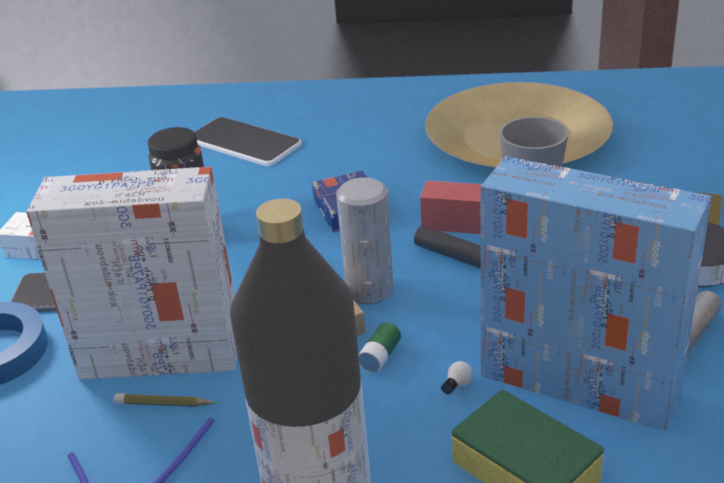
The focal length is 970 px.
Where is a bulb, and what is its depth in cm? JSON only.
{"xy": [457, 376], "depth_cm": 93.0}
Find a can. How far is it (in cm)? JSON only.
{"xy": [366, 239], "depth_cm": 101.1}
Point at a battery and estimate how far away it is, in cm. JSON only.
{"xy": [379, 347], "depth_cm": 96.5}
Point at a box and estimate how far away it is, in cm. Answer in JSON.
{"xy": [137, 271], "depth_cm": 91.7}
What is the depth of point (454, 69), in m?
3.185
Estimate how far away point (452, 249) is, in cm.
110.6
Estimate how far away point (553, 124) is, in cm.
115.5
